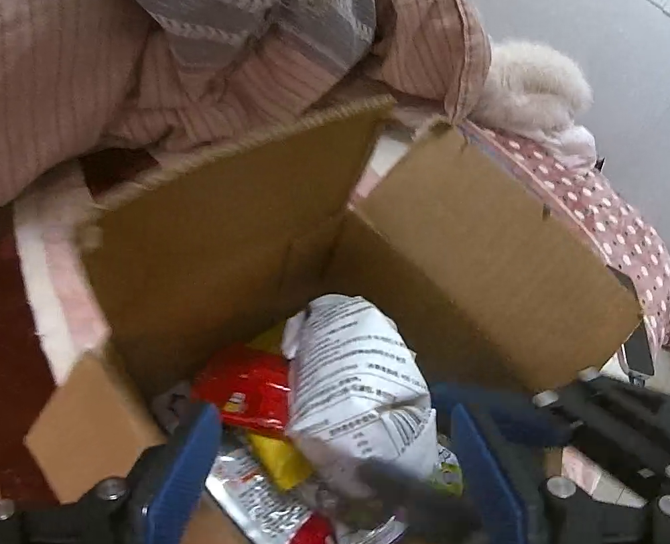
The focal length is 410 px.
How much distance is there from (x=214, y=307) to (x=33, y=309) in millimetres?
171

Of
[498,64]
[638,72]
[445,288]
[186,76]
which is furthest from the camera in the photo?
[638,72]

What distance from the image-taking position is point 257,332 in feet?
0.805

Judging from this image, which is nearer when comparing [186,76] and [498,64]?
[186,76]

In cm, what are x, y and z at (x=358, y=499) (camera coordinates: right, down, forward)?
(1.0, 9.8, 15.9)

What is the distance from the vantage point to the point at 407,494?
11.6 centimetres

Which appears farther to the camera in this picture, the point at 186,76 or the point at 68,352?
the point at 186,76

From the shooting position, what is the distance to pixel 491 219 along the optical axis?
183 mm

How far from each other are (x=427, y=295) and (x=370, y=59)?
352 mm

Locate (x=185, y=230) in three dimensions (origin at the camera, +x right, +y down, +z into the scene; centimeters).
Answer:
(-4.8, -1.4, 12.6)

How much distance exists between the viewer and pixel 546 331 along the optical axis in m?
0.169

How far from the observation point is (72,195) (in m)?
0.315

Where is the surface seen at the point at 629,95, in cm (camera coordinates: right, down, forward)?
(124.0, -77.4, 129.5)

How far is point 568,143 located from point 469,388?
60.0 centimetres

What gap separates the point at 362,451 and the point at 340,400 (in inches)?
0.78

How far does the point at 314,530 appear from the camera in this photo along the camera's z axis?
0.591 feet

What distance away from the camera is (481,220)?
0.605ft

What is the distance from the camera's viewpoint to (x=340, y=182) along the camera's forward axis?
7.16 inches

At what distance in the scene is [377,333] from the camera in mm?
160

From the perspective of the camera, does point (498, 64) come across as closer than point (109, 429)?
No

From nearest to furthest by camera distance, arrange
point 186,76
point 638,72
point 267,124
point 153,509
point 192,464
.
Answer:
point 153,509 < point 192,464 < point 186,76 < point 267,124 < point 638,72

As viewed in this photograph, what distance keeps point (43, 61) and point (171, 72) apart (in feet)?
0.407

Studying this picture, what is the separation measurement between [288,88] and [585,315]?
1.052ft
